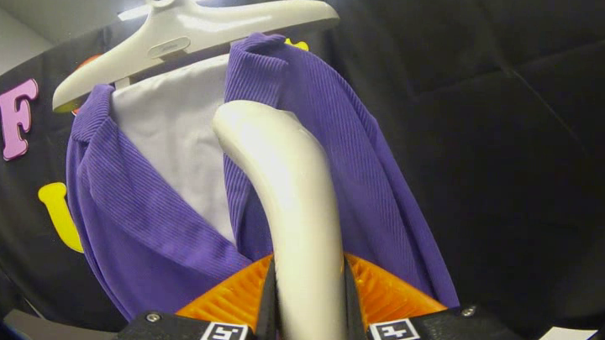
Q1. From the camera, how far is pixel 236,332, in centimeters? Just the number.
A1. 7.1

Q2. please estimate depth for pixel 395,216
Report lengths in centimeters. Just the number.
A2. 24.7

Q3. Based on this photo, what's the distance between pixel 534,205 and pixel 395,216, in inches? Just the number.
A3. 19.1

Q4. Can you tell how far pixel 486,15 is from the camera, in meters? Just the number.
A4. 0.407

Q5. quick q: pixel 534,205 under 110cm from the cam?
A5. Yes.

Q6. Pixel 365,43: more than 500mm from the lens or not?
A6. Yes.

